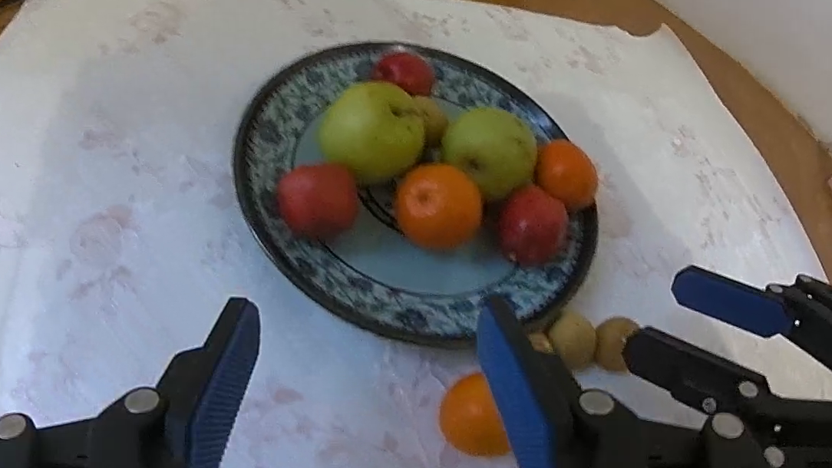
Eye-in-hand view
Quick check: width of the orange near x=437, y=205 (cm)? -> Looks like 3.5 centimetres.
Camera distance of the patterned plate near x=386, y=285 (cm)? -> Its depth is about 18.5 centimetres.
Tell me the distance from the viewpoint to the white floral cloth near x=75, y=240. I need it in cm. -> The white floral cloth near x=75, y=240 sits about 17.2 centimetres away.
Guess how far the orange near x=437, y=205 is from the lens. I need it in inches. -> The camera is 7.1 inches from the orange near x=437, y=205.
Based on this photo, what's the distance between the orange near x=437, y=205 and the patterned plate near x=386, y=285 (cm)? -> About 3.8 centimetres.
